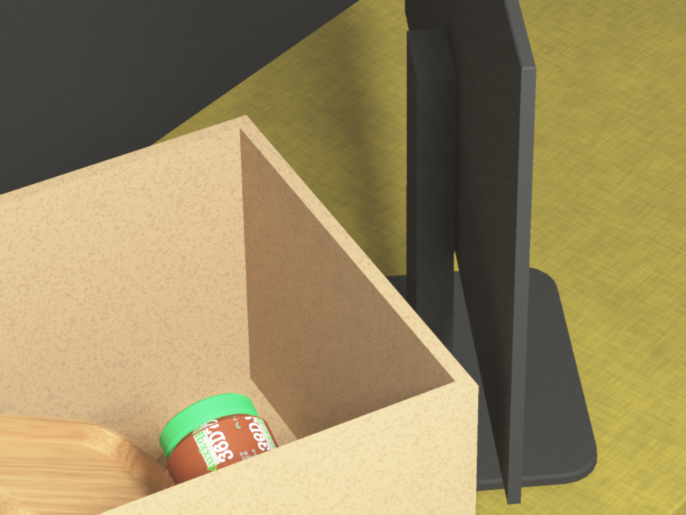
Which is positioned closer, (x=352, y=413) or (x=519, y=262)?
(x=519, y=262)

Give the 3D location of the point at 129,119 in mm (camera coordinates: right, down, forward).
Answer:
(-195, -126, 2710)

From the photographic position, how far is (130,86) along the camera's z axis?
8.825 feet

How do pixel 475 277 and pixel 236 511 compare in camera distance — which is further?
pixel 475 277

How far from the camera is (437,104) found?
73.46 inches

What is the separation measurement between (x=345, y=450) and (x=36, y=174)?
38.98 inches

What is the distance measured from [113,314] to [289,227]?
0.476 ft

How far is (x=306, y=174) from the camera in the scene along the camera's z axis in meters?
2.237

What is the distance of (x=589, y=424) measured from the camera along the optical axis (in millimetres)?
2006

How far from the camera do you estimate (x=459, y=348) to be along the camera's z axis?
206.7 centimetres

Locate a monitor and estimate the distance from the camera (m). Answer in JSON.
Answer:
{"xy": [489, 241], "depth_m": 1.761}

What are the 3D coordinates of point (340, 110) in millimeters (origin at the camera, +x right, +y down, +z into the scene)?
(-2, -114, 2299)

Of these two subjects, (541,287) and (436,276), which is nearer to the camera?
(436,276)

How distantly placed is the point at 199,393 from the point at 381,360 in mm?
253

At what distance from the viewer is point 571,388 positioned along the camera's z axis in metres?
2.034

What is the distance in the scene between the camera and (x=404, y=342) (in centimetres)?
177.8

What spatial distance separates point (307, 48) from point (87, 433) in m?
0.571

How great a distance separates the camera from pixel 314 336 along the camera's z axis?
1916 mm
